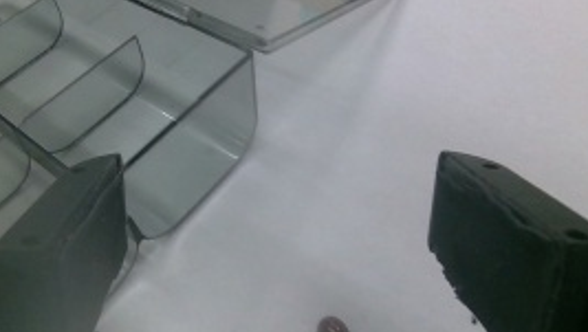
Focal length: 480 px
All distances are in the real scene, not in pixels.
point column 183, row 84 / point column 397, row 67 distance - 9 cm
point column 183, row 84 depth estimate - 19 cm
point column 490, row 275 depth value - 8 cm
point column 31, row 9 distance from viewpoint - 20 cm
